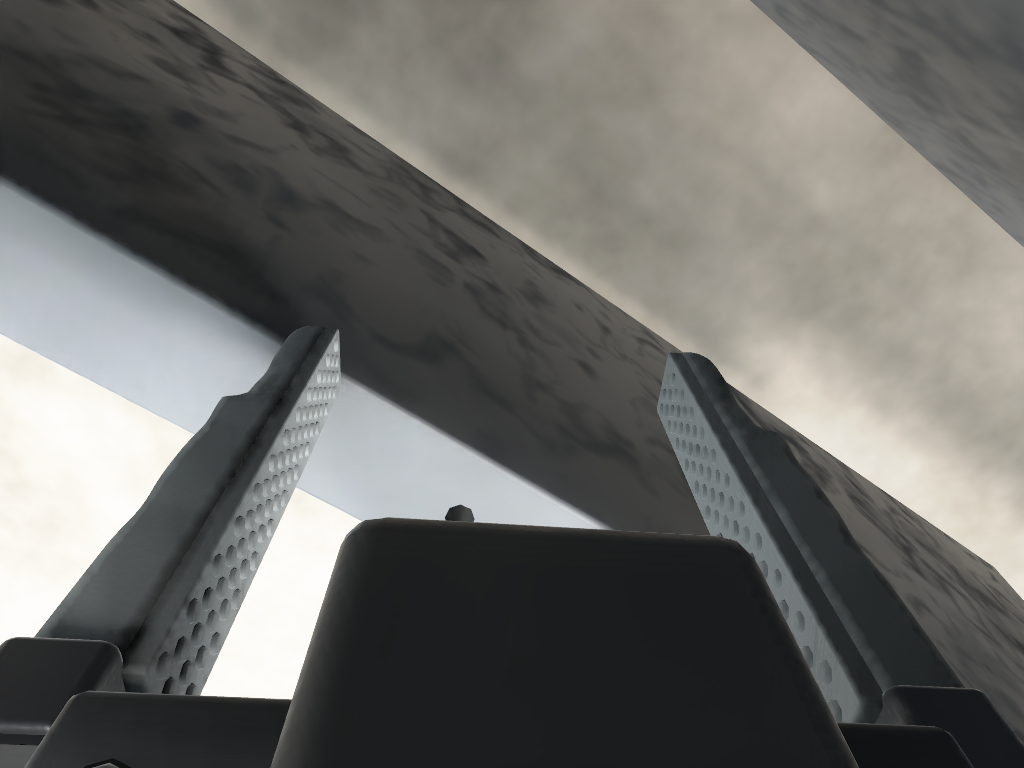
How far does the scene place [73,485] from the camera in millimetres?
758

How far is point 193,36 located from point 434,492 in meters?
0.263

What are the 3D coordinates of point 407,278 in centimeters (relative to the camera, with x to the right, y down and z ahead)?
(-3.8, -3.9, 24.6)

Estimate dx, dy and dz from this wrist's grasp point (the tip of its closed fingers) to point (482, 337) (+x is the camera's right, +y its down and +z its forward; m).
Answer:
(-0.009, -0.014, 0.077)

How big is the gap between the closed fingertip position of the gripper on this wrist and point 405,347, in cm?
4.7

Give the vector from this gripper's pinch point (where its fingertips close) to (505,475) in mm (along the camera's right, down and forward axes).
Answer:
(0, 29, 16)

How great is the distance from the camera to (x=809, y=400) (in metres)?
0.698

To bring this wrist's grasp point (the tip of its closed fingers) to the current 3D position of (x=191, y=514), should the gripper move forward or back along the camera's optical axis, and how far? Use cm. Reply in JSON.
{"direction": "back", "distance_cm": 7.3}

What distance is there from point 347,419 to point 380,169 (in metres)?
0.195

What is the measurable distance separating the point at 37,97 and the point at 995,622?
50.1 centimetres

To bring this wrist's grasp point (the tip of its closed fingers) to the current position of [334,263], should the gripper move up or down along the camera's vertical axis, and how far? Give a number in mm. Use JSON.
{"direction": "up", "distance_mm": 36}

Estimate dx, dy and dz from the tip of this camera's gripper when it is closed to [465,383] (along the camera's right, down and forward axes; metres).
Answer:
(-0.012, 0.003, 0.040)

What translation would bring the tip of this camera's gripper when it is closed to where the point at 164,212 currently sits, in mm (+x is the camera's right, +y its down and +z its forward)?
(-91, -42, 10)

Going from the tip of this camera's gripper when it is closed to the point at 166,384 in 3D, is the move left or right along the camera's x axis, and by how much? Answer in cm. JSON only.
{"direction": "left", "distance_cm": 8.7}

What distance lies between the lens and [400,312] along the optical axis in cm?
22.0

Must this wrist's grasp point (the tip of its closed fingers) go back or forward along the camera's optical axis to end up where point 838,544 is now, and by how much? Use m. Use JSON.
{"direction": "back", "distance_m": 0.066}

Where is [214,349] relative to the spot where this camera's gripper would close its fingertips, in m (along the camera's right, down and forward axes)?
(-0.072, -0.005, -0.001)

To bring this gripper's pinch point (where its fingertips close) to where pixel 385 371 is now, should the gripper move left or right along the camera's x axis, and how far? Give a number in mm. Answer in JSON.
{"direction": "left", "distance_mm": 33}

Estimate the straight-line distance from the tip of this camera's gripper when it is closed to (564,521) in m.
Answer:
0.052

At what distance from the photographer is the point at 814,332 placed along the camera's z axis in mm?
662
